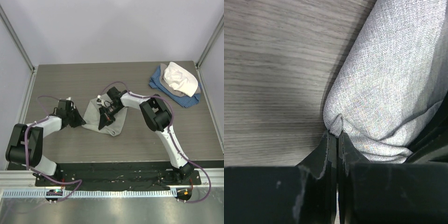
Point (272,10) — depth (mm)? 103
Is the napkin seen at (391,84) more in the foreground than the wood-grain table seen at (252,70)? no
How far into the scene is point (416,158), counting from the camera (mm)? 181
What distance separates point (294,78) from the camera (mm)? 122
